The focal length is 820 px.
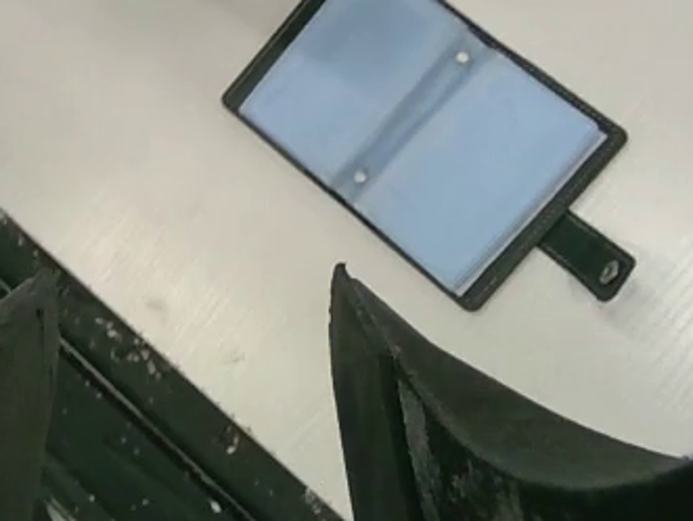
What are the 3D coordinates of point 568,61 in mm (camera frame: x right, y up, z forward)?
(98, 89, 378)

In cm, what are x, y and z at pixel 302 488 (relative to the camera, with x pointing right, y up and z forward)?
(-2.2, -10.6, 39.4)

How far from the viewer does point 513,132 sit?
1.227ft

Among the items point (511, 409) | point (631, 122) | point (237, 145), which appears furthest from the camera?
point (237, 145)

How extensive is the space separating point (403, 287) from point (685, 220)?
12.1 centimetres

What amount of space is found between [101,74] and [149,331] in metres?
0.138

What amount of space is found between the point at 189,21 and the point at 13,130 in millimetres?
115

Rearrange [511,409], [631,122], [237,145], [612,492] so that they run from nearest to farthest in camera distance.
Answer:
[612,492]
[511,409]
[631,122]
[237,145]

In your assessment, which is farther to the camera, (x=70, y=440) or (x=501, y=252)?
(x=70, y=440)

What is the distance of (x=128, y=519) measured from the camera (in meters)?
0.407

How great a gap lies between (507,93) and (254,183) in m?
0.125

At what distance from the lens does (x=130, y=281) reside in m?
0.410

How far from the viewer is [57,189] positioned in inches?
16.50

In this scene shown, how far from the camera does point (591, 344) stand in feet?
1.223

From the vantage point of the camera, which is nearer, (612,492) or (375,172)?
(612,492)

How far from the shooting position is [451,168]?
377 millimetres

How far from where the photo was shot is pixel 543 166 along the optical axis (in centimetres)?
37.1

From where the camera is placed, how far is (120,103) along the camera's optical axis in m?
0.414

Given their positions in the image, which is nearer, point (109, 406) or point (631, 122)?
point (631, 122)

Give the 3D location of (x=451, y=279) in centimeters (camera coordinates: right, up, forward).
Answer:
(4.5, -0.8, 37.7)

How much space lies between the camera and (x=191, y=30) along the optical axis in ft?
1.342

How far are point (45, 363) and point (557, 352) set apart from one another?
28.1cm

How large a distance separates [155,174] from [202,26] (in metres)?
0.080
